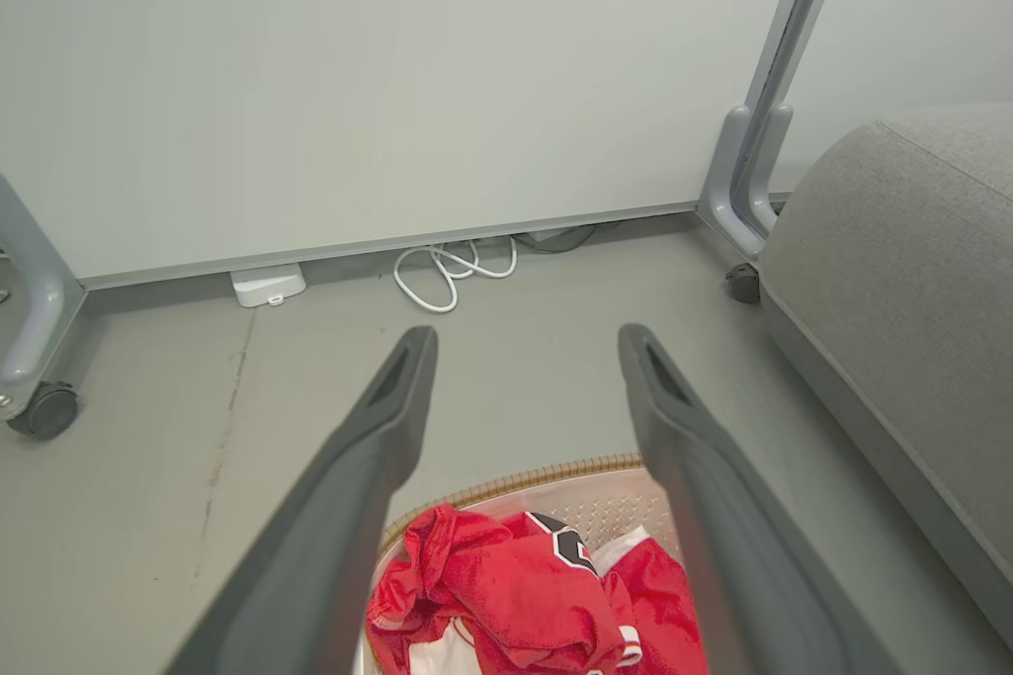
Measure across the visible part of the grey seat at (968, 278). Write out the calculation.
True size: about 45.3 cm
Edges: (968, 106), (968, 589)
Apparent size = 589 - 106 = 483 px
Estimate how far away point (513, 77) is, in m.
0.596
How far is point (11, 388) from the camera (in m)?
0.495
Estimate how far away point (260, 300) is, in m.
0.698
